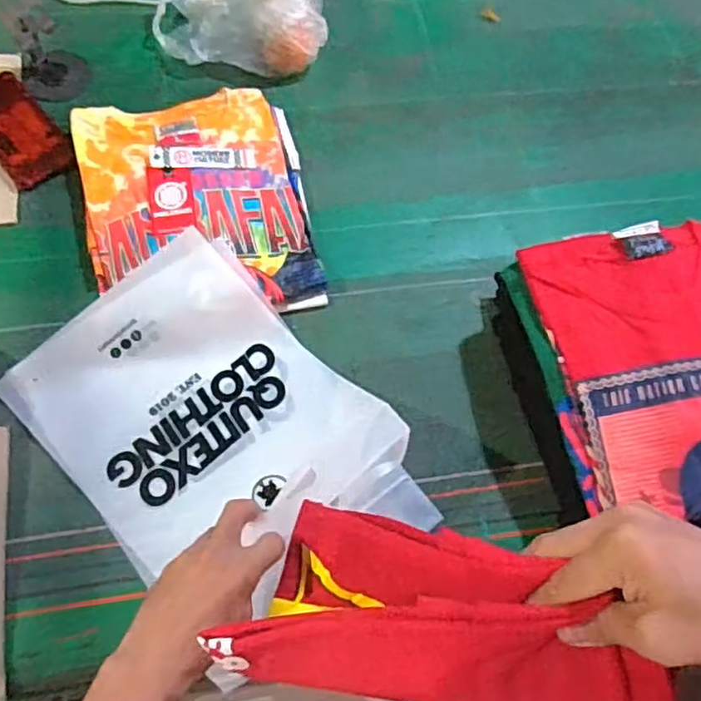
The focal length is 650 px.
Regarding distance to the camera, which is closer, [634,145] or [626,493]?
[626,493]

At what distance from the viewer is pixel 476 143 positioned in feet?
2.65

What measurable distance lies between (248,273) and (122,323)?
13.4cm

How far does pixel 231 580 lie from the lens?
0.45 meters

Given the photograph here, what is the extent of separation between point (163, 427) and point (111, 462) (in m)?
0.06

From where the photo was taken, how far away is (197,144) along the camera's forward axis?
0.73 meters

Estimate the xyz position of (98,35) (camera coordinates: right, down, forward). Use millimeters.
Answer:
(-317, -394, 813)

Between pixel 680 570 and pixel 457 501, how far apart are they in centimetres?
30.7

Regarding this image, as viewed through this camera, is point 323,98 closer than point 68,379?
No

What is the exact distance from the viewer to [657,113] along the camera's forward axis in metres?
0.85

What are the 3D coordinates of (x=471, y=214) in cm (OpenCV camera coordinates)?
(14.0, -15.7, 76.1)

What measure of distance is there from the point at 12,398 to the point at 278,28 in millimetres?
531

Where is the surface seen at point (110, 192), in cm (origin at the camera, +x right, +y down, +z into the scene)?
(-26.3, -17.2, 70.4)

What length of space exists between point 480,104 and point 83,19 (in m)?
0.51

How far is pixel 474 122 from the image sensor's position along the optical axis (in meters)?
0.82

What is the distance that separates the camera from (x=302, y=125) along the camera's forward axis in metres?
0.79

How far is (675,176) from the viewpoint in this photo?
2.658ft

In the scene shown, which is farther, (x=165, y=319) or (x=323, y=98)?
(x=323, y=98)

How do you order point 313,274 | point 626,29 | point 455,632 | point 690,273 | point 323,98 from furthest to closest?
1. point 626,29
2. point 323,98
3. point 313,274
4. point 690,273
5. point 455,632

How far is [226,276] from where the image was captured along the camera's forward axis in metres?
0.66

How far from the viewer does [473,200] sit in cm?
76.9

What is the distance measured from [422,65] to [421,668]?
76.2cm

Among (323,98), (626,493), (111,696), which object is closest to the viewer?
(111,696)
